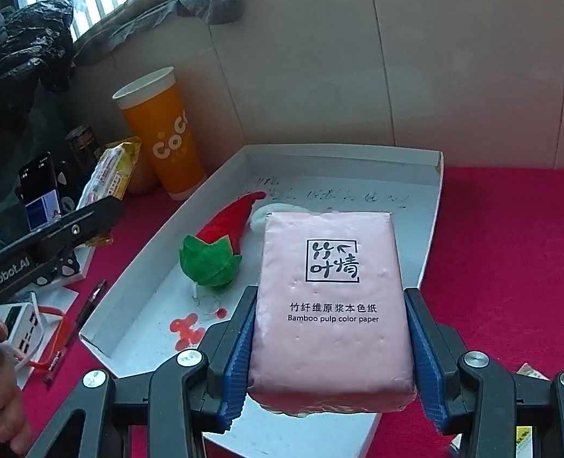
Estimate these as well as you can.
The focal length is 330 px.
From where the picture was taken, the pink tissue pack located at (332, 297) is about 10.0 cm away.
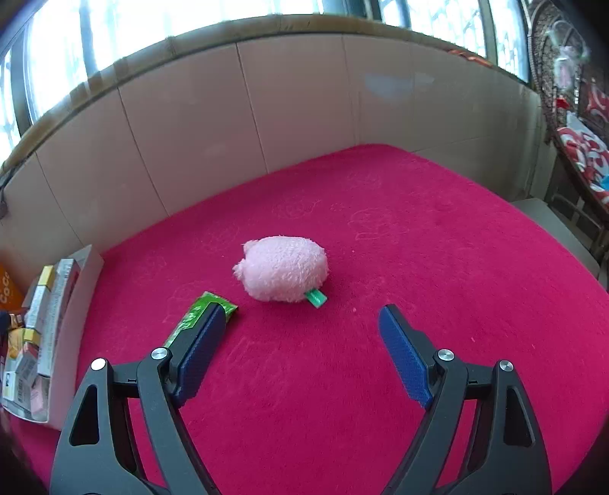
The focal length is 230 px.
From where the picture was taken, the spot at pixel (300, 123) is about 38.0 cm away.
